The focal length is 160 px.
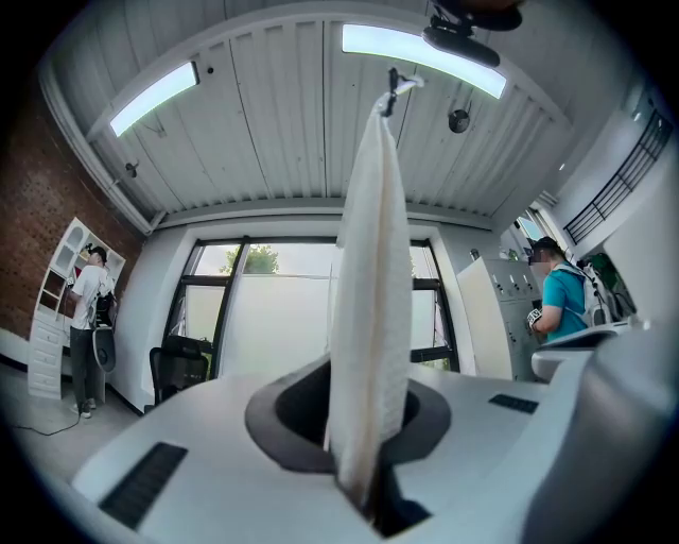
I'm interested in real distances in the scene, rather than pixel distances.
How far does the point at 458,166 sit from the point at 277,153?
2.002 m

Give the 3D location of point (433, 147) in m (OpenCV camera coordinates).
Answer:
(0.959, -1.272, 1.253)

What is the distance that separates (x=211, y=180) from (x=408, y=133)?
230.4 cm

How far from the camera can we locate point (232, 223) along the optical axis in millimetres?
1854

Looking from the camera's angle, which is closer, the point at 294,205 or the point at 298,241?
the point at 294,205

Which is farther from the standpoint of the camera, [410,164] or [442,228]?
[442,228]

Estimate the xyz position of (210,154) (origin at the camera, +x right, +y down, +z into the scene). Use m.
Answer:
(-1.427, -1.289, 1.237)

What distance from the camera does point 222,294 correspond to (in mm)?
1761

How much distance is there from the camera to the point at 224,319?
5.074 ft

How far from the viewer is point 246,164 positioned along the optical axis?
4.679 feet

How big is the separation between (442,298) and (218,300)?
2757 millimetres

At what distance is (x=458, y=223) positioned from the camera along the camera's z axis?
1911 millimetres

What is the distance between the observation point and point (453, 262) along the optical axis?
161.4 cm

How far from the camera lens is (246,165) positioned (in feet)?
4.724

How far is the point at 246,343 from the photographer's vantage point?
1.514 meters

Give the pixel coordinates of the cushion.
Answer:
(371,298)

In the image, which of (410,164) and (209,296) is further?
(209,296)

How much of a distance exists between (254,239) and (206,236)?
849mm
